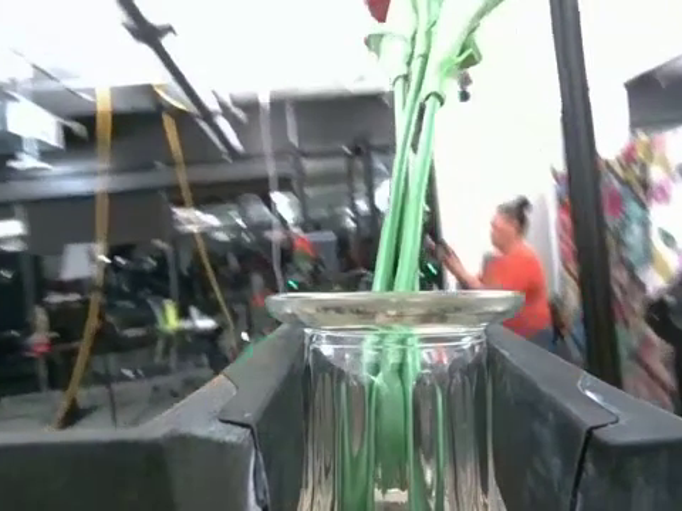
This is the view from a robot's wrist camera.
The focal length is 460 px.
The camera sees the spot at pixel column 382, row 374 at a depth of 8 cm.
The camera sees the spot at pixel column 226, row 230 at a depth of 475 cm.
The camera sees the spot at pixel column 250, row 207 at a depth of 479 cm.
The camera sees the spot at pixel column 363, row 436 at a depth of 8 cm.
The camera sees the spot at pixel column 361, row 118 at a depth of 498 cm.
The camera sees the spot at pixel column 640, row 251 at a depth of 252 cm.
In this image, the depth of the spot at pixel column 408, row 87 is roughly 12 cm.
